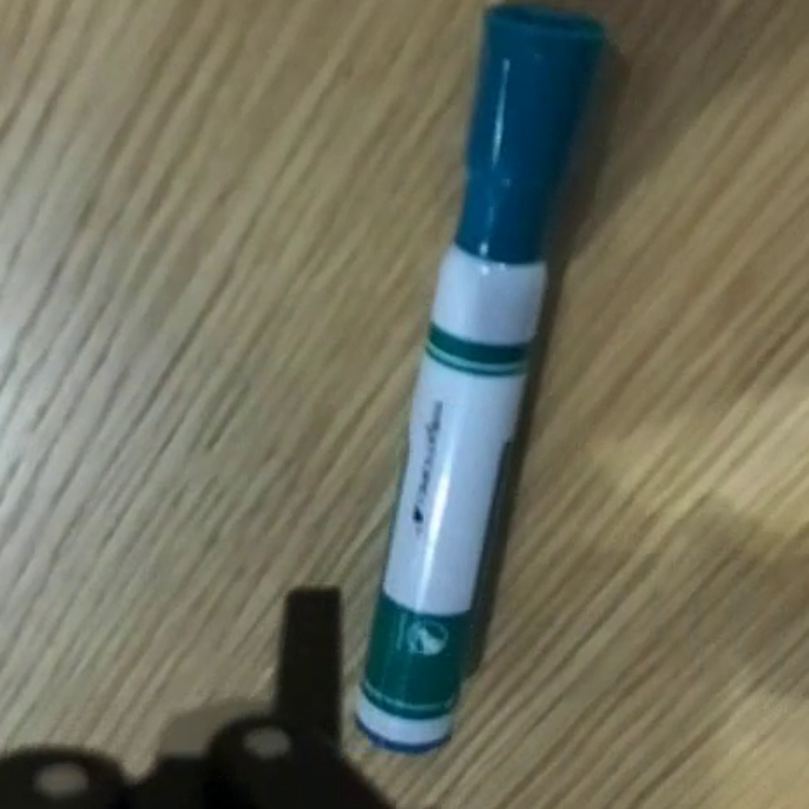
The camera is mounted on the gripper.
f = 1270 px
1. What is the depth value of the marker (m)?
about 0.177 m
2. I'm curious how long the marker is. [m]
about 0.131 m
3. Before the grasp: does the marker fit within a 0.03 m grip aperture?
yes
